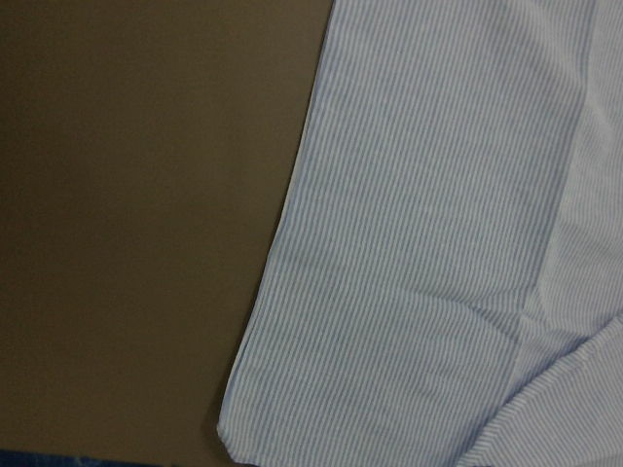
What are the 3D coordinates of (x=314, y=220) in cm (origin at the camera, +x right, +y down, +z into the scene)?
(0.1, -0.7, 19.7)

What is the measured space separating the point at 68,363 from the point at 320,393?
104 mm

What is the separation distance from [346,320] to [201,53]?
128 mm

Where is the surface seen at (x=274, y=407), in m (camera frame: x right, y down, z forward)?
(-0.017, 0.074, 0.197)

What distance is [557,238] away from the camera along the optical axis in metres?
0.226

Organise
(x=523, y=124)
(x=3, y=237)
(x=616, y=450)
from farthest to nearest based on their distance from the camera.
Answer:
(x=616, y=450), (x=523, y=124), (x=3, y=237)

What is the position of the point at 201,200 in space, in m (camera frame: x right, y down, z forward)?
(-0.046, -0.014, 0.186)

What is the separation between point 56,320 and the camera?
6.88 inches

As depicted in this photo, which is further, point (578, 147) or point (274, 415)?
point (578, 147)

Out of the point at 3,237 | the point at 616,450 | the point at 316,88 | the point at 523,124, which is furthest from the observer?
the point at 616,450

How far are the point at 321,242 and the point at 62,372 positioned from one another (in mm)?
115

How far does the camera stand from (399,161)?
0.206 m

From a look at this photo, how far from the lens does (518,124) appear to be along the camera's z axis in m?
0.218

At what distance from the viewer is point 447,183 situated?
212 millimetres

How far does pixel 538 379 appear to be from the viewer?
0.228m

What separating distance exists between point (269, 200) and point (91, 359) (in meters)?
0.095

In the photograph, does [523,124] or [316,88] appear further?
[523,124]

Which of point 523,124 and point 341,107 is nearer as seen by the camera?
point 341,107

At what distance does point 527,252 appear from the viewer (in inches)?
8.74

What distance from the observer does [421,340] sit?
21.2 centimetres

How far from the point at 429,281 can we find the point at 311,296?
0.186 ft

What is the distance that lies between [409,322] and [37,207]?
0.531ft

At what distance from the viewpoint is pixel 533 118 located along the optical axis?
0.220 meters
